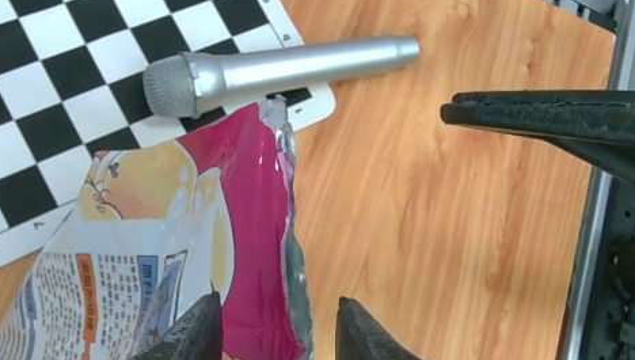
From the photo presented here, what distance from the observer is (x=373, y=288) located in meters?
0.47

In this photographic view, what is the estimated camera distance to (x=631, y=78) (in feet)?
2.01

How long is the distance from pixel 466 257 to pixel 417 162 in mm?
92

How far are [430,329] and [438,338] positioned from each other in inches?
0.41

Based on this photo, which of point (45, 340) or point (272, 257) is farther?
point (45, 340)

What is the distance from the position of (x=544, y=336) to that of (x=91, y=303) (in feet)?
1.33

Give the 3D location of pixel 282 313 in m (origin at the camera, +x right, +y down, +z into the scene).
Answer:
(-0.009, 0.033, 0.144)

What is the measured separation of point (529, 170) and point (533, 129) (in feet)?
1.54

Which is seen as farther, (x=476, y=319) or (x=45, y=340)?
(x=476, y=319)

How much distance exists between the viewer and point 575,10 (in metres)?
0.65

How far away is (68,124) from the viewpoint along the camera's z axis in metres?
0.44

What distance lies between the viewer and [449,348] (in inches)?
18.79

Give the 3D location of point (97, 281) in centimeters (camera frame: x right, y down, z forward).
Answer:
(-9.0, 4.1, 23.0)

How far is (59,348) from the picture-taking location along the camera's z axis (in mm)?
256

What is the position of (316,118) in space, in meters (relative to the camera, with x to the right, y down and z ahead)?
(-0.001, -0.050, 0.503)

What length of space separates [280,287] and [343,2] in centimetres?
44.3

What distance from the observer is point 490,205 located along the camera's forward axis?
1.735 ft

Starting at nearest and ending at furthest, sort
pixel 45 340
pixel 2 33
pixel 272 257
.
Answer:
pixel 272 257
pixel 45 340
pixel 2 33

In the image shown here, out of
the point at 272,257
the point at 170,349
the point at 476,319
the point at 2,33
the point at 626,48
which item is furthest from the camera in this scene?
the point at 626,48

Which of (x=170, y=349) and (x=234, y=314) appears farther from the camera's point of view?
(x=234, y=314)

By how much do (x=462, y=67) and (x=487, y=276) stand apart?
0.641 feet

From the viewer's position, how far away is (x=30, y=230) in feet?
1.34

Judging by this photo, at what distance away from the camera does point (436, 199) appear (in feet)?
1.69
